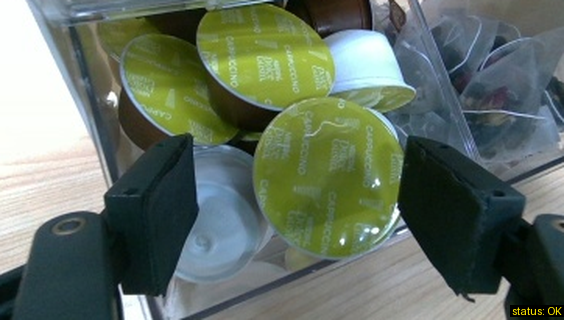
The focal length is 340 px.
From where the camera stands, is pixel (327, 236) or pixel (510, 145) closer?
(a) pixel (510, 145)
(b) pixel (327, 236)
b
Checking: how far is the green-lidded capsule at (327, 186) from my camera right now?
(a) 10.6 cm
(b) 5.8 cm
a
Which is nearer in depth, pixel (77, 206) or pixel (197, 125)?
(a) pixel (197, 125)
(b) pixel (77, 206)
a
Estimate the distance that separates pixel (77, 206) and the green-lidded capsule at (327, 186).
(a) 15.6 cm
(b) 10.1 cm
a
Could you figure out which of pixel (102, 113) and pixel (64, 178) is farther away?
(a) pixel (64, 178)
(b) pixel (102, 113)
a
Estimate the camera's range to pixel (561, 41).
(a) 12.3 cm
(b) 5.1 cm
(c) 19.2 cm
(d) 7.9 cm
c
